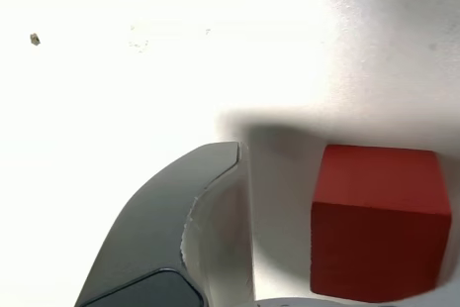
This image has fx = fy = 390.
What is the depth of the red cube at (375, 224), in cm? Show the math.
True size ≈ 3.9 cm
Opposite edges: (311, 220), (449, 229)
Size in pixels = sqrt((449 - 311)^2 + (229 - 220)^2) = 138 px
Depth = focal length * true size / size in pixels = 390 * 3.9 / 138 = 11.0 cm
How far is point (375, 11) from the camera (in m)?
0.12
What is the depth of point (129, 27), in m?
0.15
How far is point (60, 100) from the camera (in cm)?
17.8
